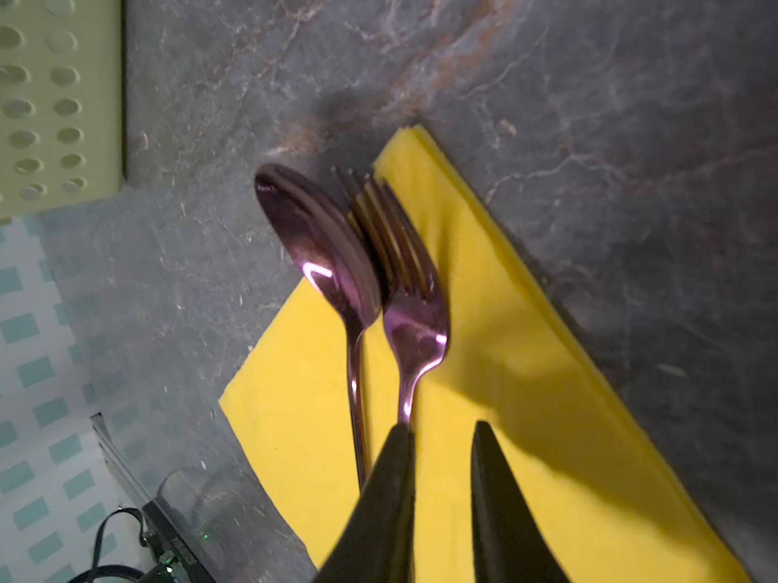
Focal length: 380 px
Operator: how far left right up down to get on the yellow paper napkin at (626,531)
(Unit: cm)
Robot: 4.4 to the right; 0.9 down
Operator: Depth to the yellow paper napkin, please. (Unit: cm) Digits only.
Robot: 8.7
